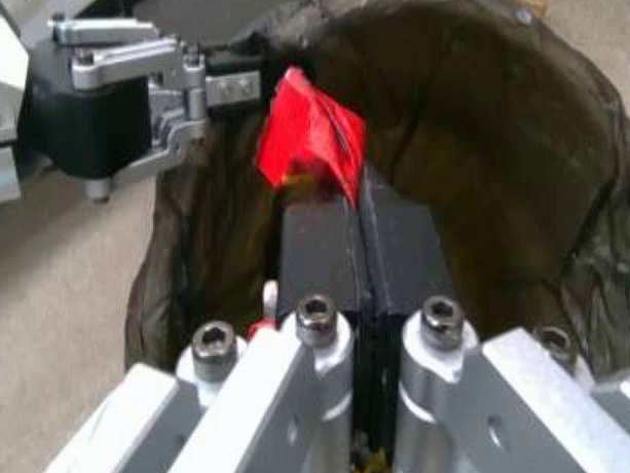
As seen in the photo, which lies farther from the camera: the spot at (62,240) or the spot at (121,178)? The spot at (62,240)
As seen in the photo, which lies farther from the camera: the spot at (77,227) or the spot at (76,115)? The spot at (77,227)
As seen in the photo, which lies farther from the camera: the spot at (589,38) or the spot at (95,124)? The spot at (589,38)
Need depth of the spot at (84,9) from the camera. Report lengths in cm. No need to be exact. 75 centimetres
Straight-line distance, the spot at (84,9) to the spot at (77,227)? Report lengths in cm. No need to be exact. 26 centimetres
